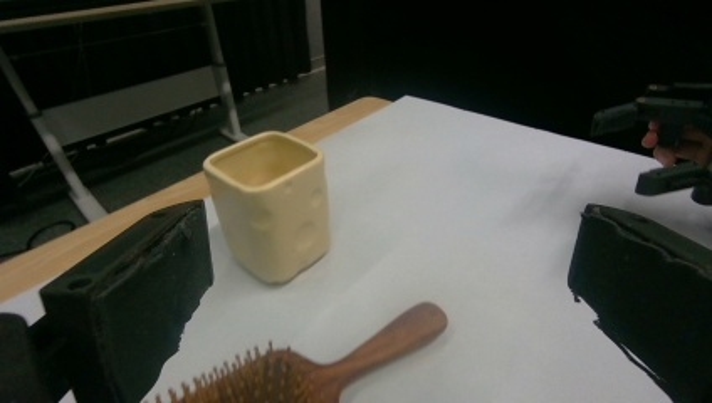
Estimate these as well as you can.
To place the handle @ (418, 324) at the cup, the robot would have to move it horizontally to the left in the image.
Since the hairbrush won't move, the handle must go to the left in the image to meet it.
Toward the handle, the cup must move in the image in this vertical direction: down.
